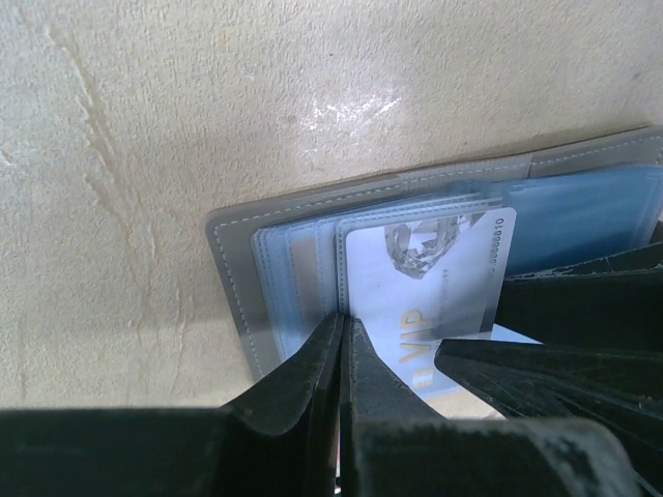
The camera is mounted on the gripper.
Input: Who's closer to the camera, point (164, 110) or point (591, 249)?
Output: point (164, 110)
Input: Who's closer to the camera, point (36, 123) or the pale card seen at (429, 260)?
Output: point (36, 123)
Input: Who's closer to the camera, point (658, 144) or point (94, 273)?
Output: point (94, 273)
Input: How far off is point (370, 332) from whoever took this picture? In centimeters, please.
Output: 15.4
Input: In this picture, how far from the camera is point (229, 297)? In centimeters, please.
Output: 14.5
